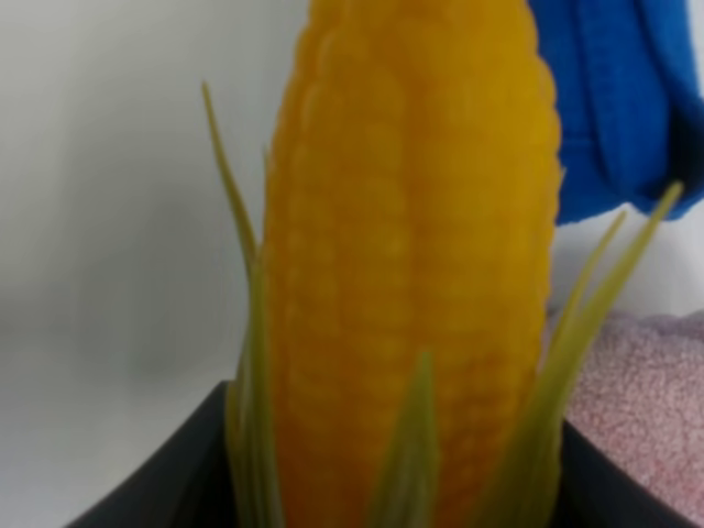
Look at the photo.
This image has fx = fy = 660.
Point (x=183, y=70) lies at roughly 0.170 meters from the camera.
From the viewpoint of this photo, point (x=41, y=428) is 0.154 meters away.
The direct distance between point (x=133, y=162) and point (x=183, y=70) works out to 0.027 meters.
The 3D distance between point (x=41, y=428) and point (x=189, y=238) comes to 0.056 meters.
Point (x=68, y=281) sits 0.156 meters from the camera.
